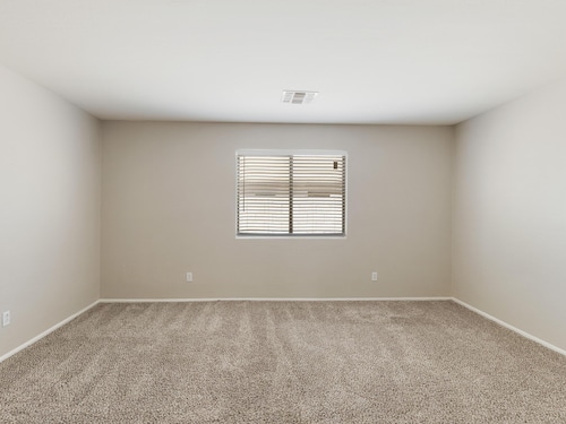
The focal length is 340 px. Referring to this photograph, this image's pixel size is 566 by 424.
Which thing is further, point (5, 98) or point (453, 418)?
point (5, 98)

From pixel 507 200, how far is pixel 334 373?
266 cm

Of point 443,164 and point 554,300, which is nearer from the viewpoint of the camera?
point 554,300

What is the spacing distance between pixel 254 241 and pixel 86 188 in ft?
7.08

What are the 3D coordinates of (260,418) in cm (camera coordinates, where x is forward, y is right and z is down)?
(197, -13, 121)

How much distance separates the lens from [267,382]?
239 centimetres

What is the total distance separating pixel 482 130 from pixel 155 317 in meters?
4.37

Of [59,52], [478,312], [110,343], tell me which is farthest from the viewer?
[478,312]

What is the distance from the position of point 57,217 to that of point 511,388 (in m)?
4.21

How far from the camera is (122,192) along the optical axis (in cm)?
440

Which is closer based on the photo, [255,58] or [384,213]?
[255,58]

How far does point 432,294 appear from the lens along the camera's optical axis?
4.73 meters

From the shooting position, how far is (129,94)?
3.32 metres

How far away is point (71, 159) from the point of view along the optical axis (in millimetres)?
3710

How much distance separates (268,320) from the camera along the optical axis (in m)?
3.75

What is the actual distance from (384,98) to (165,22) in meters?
2.28

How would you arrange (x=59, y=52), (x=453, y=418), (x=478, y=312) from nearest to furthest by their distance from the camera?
(x=453, y=418), (x=59, y=52), (x=478, y=312)

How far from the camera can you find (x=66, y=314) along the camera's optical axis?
363 centimetres

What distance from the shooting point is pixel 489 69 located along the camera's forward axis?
9.16ft

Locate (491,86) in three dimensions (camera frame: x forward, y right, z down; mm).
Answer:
(3188, 1889, -1139)

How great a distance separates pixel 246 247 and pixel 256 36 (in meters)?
2.84

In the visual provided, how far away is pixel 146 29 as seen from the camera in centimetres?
212

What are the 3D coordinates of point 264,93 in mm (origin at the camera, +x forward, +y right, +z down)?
(3306, -186, -1146)
